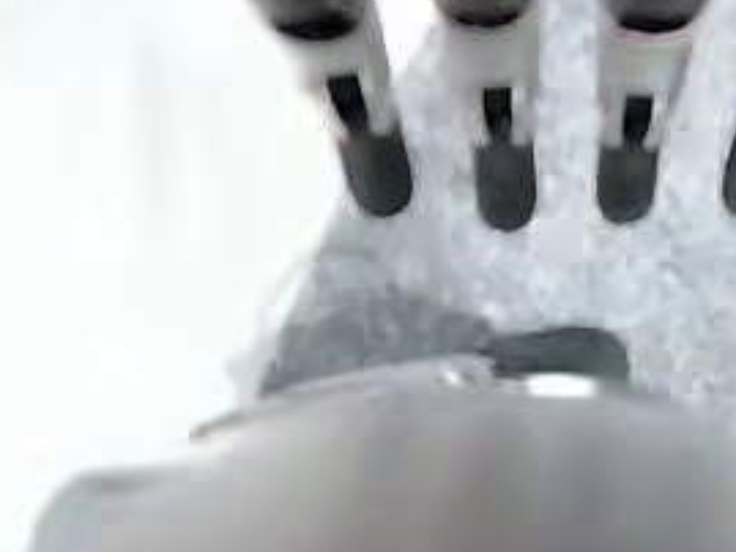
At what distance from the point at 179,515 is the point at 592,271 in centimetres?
56.0

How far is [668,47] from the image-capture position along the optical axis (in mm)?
178

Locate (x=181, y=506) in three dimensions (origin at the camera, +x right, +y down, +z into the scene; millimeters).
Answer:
(-34, 43, 163)

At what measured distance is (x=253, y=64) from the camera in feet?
2.427

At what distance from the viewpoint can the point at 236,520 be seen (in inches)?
6.27

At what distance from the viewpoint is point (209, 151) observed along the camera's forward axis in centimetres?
74.0

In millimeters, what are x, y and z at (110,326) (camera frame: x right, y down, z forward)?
(-198, 46, 743)

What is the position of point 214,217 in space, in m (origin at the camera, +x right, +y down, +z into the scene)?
(-0.115, -0.041, 0.735)

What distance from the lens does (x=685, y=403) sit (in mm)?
655

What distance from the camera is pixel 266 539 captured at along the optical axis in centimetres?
15.3

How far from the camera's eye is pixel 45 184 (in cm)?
76.0

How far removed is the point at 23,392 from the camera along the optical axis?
0.754m

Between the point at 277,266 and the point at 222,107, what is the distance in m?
0.127

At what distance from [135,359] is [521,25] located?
2.021 ft

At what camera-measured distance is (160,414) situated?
2.401ft

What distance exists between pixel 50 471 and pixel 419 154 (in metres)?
0.393
